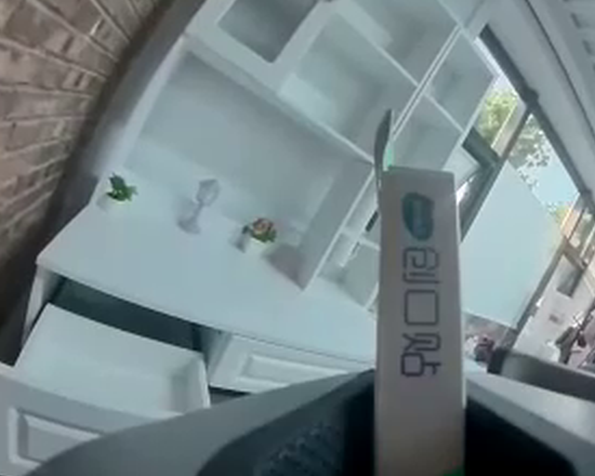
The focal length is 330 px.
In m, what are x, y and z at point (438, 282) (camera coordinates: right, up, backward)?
(0.040, -0.014, -0.088)

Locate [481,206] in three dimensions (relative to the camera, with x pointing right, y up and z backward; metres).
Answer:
(1.360, 0.231, -2.167)

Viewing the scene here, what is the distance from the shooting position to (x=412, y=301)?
3.52 inches

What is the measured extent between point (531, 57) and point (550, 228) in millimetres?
1822

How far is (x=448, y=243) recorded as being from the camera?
0.295 ft

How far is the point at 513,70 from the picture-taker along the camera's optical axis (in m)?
1.82

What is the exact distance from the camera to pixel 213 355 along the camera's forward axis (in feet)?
2.46

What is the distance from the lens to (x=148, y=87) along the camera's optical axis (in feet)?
2.70

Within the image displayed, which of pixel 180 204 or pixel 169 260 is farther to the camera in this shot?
pixel 180 204

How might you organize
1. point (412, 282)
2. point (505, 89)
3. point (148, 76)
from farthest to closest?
point (505, 89), point (148, 76), point (412, 282)

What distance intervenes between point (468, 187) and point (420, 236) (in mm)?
2350

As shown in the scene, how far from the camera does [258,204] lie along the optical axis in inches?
52.36

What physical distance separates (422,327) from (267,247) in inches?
48.05

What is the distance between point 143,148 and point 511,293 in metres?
3.16

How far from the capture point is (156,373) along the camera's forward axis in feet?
2.43

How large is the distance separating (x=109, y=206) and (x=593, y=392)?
1.03m

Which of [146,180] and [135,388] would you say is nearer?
[135,388]

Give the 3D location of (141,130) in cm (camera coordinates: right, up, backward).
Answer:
(-54.2, 34.9, -110.0)

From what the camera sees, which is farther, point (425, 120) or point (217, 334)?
point (425, 120)

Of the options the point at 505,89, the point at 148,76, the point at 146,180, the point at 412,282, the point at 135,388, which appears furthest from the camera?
the point at 505,89

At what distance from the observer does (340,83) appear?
1197 mm

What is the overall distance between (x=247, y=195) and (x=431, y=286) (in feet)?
4.10

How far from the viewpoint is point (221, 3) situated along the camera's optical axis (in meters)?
0.77
